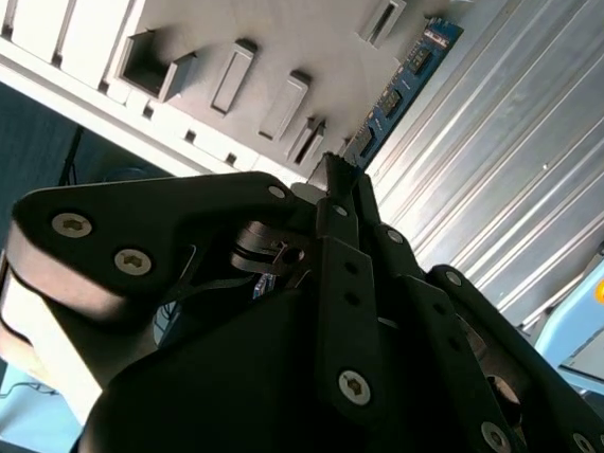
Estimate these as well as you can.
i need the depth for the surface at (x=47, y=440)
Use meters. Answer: 1.788 meters.
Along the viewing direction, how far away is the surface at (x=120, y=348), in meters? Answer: 0.073 meters.
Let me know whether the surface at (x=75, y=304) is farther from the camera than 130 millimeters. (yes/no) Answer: No.
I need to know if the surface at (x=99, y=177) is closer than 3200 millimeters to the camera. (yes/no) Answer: Yes.
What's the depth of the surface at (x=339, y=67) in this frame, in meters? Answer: 0.321 meters.
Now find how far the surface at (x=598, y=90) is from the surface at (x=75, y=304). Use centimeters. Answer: 39.0 centimeters.
